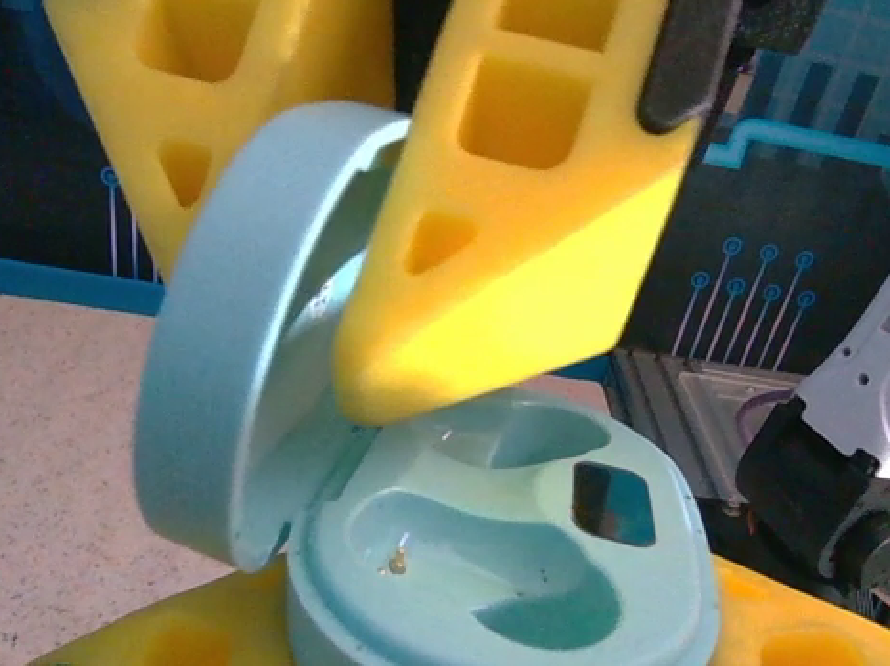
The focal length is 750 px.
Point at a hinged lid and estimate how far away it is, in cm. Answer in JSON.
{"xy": [244, 431], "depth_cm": 5.2}
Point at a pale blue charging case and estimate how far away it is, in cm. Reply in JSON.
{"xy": [418, 540], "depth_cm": 6.6}
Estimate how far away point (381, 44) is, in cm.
9.9
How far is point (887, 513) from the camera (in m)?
0.38
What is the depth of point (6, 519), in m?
0.42
